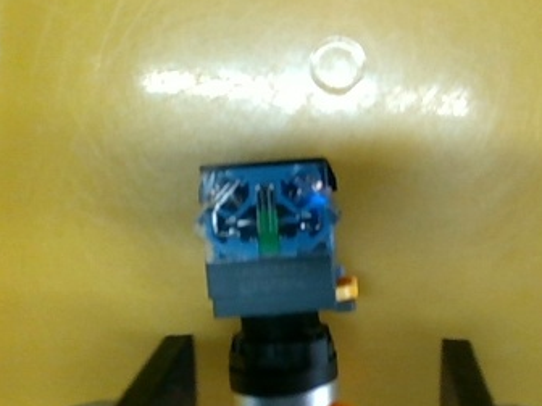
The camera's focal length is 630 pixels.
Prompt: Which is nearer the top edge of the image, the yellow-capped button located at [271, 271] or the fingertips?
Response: the yellow-capped button located at [271, 271]

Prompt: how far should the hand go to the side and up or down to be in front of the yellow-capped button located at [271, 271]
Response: 0.012 meters left / 0.027 meters up

